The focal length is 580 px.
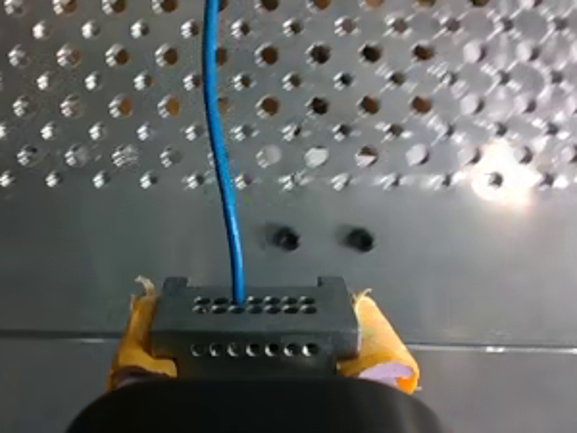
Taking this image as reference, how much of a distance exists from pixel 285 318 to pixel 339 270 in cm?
12.4

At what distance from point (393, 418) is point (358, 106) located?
0.170 m

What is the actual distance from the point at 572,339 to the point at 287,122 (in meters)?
0.148

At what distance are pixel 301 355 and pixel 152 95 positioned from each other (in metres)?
0.149

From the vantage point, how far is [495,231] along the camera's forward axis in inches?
9.55

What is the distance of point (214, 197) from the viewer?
23.9 centimetres

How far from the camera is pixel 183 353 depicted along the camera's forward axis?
11.8 centimetres

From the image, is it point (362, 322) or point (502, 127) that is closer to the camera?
point (362, 322)

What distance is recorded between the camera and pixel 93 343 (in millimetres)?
248

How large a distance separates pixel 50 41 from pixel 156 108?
50 mm

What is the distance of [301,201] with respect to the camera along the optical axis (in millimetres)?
240

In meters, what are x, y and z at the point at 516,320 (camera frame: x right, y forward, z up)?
(0.094, 0.248, -0.043)

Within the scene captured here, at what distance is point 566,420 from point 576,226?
84mm

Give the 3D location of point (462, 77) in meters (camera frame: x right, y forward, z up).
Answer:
(0.067, 0.234, 0.054)

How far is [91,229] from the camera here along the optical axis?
24.1 centimetres

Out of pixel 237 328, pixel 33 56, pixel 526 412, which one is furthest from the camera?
pixel 526 412

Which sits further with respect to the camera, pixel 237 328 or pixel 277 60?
pixel 277 60

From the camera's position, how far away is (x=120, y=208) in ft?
0.786

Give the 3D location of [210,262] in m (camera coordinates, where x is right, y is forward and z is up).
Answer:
(-0.033, 0.243, -0.020)

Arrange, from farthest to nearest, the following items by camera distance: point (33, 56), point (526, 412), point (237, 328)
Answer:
point (526, 412)
point (33, 56)
point (237, 328)

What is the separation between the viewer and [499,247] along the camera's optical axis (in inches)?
9.58

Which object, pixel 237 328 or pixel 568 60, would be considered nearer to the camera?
pixel 237 328

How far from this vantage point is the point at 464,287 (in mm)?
246
